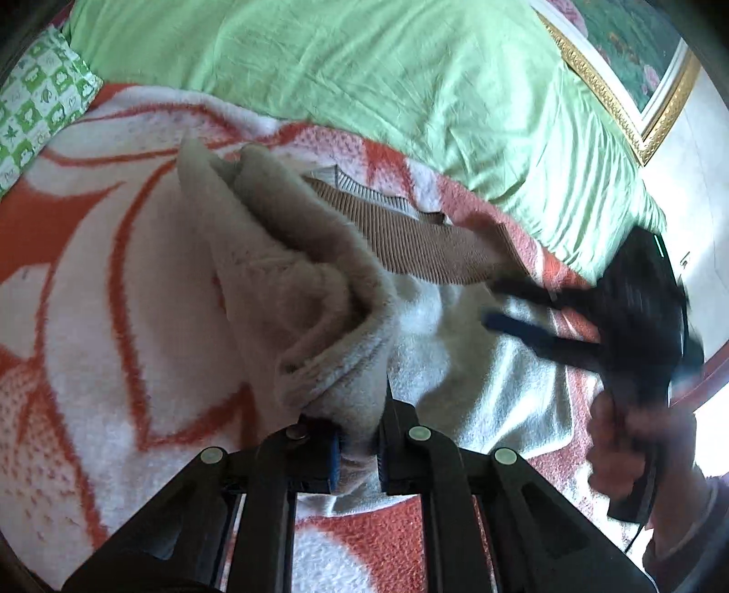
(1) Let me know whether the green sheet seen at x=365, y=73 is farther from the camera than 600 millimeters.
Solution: No
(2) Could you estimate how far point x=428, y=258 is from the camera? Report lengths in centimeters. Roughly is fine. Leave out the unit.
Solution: 30
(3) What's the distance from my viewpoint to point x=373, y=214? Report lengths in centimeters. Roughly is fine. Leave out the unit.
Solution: 29
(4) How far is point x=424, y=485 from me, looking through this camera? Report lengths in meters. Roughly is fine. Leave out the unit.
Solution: 0.06
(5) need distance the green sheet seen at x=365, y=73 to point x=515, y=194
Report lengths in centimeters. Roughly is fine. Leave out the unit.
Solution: 27
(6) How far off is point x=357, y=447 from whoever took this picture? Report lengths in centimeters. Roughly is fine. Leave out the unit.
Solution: 9
